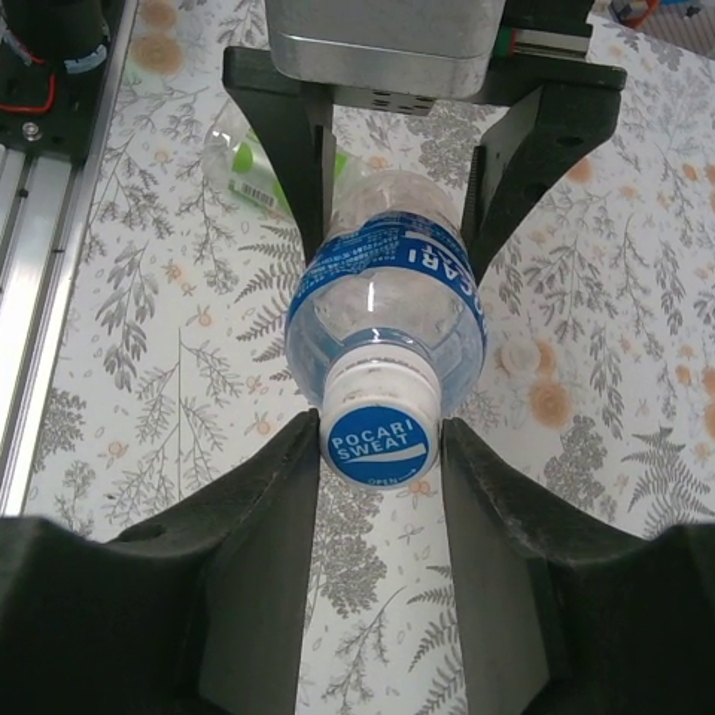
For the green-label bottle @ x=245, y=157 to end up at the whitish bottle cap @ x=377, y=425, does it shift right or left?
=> Right.
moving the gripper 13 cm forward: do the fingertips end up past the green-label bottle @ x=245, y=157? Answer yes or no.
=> No.
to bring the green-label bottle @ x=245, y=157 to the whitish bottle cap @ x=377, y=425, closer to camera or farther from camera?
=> Closer.
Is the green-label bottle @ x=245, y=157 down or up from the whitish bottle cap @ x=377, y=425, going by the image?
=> Up.
